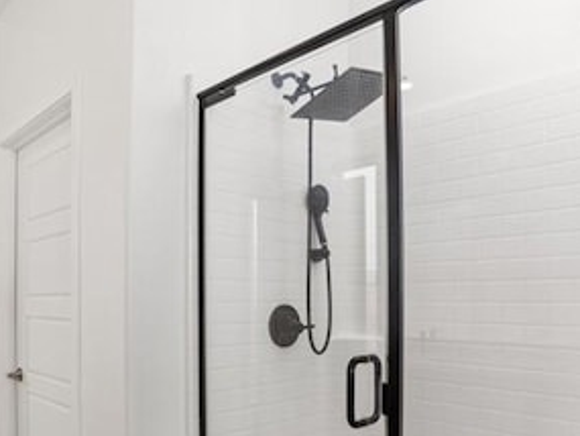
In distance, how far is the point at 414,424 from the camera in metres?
1.81

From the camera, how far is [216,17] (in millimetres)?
2029

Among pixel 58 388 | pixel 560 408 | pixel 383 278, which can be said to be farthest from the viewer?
pixel 58 388

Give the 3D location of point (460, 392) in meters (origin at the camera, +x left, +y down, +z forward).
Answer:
(-0.60, 0.63, 1.92)

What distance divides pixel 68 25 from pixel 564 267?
196cm

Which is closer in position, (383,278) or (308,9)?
(383,278)

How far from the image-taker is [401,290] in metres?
1.41

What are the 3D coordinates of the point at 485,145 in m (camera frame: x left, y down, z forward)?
(-0.66, -0.23, 2.01)

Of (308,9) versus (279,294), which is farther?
(308,9)

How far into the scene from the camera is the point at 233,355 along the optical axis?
1778 millimetres

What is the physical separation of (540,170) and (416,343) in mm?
711

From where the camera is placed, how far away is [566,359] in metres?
1.77

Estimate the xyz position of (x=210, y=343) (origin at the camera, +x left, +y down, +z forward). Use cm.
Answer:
(28, 43, 177)

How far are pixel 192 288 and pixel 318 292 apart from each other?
43 centimetres

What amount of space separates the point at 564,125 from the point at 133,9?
1.42 meters

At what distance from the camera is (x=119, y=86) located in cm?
179

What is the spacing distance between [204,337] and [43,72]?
135cm

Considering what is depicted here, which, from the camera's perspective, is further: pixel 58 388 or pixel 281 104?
pixel 58 388

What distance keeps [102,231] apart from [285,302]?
662 mm

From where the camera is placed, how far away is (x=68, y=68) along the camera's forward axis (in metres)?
2.10

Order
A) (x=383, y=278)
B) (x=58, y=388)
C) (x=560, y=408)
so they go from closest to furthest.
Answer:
(x=383, y=278) → (x=560, y=408) → (x=58, y=388)

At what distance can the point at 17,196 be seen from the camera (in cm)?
266

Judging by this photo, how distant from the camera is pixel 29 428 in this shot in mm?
2401
